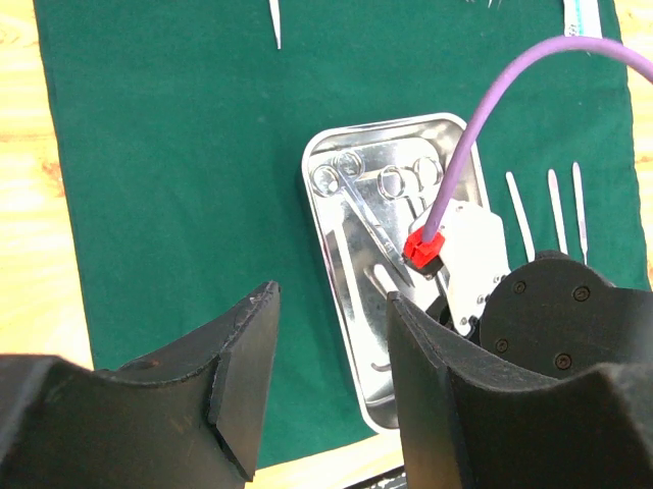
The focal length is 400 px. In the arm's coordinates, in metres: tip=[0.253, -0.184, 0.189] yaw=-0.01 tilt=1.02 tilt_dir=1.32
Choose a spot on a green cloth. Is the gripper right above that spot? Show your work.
Green cloth: at (187, 121)
Spot straight below the gripper: (252, 290)
Gap right in the picture ≈ -0.055 m
Gap up in the picture ≈ 0.125 m
Picture right, in the arm's axes = (cos(yaw), sin(yaw)) = (cos(-0.01), sin(-0.01)) = (1.000, -0.010)
Picture up, in the arm's axes = (-sin(yaw), cos(yaw)) = (0.010, 1.000)
Move = gap right · picture right + gap up · picture up = -0.055 · (1.000, -0.010) + 0.125 · (0.010, 1.000) = (-0.054, 0.126) m
Target = tip + move = (0.253, -0.184) + (-0.054, 0.126) = (0.199, -0.058) m
Length of the move = √((-0.054)² + 0.126²) = 0.137 m
Lined up (within 0.02 m)? 0.137 ≥ 0.02, so no
